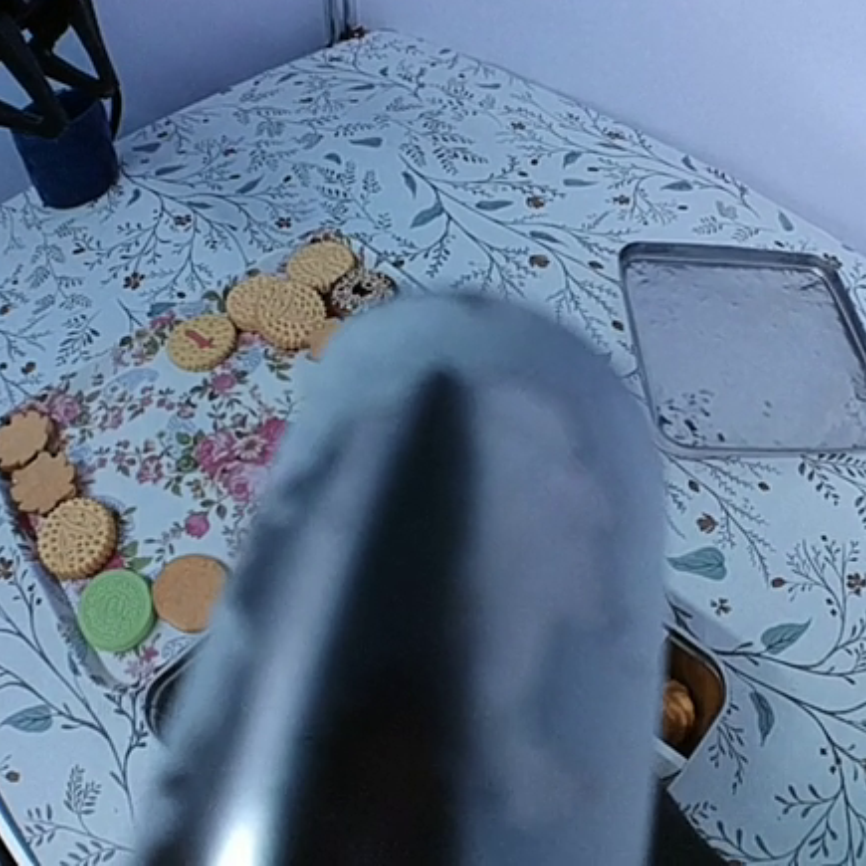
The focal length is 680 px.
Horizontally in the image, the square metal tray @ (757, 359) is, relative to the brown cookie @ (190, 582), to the right.
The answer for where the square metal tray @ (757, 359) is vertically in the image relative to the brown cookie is up.
